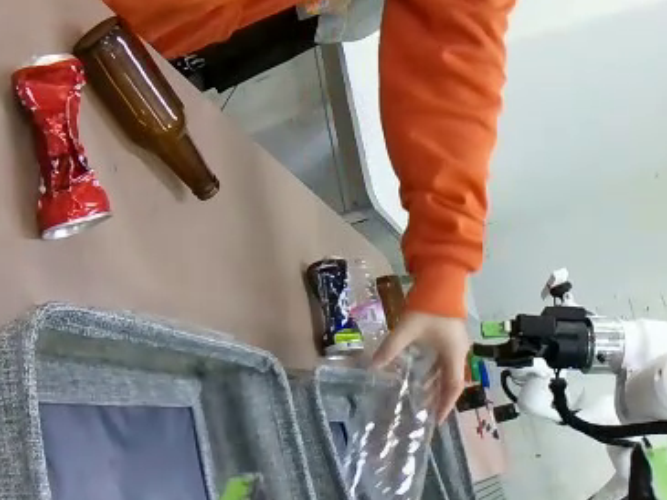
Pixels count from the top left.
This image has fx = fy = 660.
Operator: The surface at (638, 145) and the surface at (280, 499): which of them is farther from the lens? Answer in JSON.
Robot: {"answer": "surface at (638, 145)"}
Operator: Seen from the camera, which is farther off, the surface at (99, 101) or the surface at (189, 2)? Answer in JSON.
Robot: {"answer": "surface at (189, 2)"}
Operator: Verify: the surface at (518, 176) has smaller depth from the camera than the surface at (340, 491). Answer in JSON.
Robot: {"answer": false}
